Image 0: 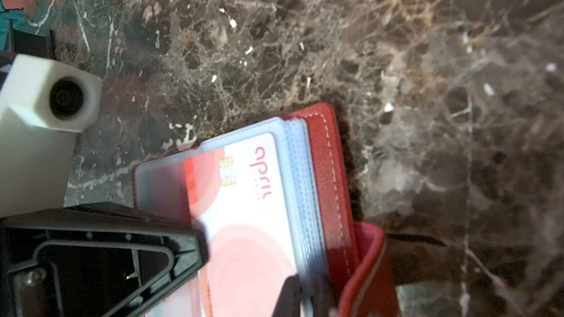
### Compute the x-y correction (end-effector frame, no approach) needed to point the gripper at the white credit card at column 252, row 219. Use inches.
Needs 0.8 in left and 0.4 in up to point at the white credit card at column 252, row 219.

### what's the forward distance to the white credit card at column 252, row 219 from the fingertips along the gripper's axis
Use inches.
Roughly 0.8 in ahead of the tips.

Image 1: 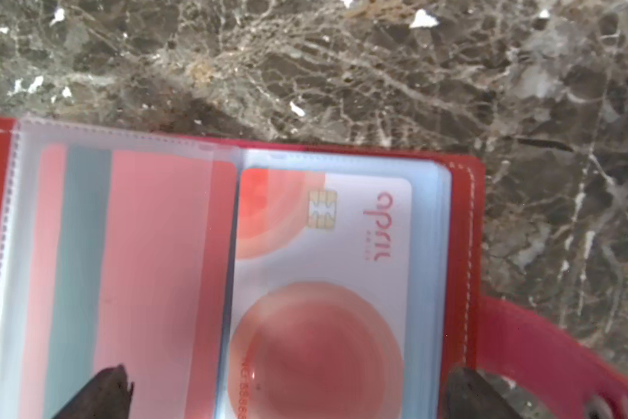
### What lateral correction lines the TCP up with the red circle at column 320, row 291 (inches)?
From here, 0.5 in right.

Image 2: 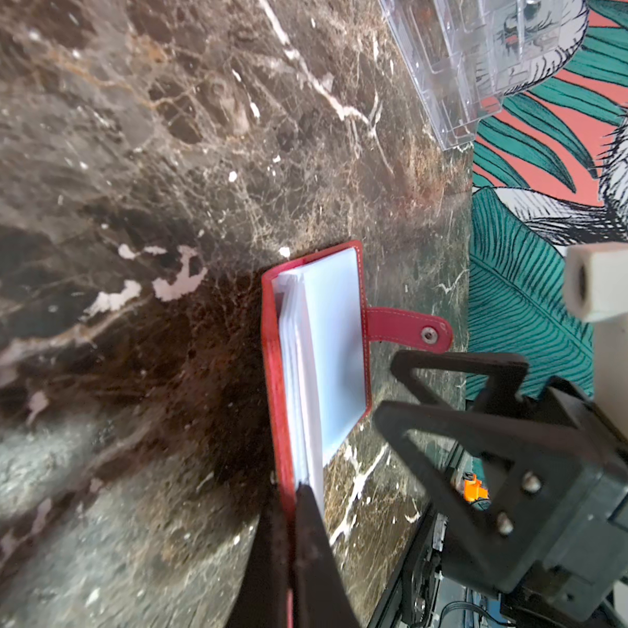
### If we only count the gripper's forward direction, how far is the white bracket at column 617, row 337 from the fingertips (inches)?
About 2.6 in along the axis.

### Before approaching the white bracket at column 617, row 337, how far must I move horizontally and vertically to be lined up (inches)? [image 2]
5.6 in right and 0.3 in up to line up with the white bracket at column 617, row 337.

